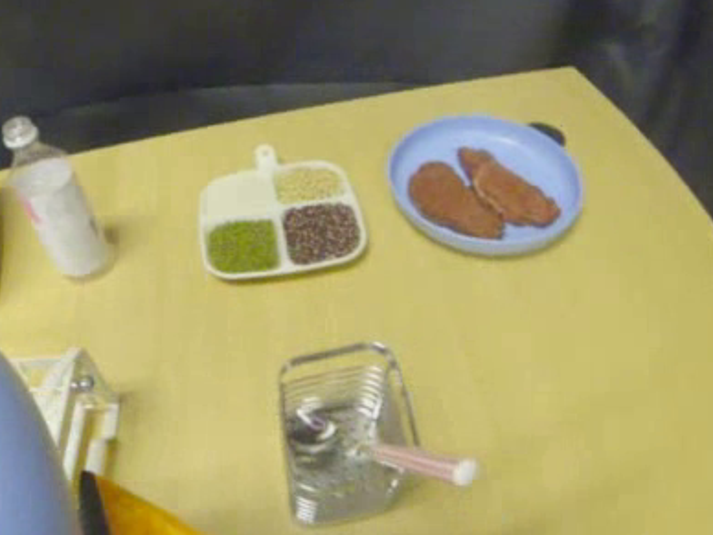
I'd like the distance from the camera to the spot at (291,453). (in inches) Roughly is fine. 16 in.
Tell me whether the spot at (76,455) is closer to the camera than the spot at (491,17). Yes.
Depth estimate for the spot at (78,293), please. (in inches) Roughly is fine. 21 in.
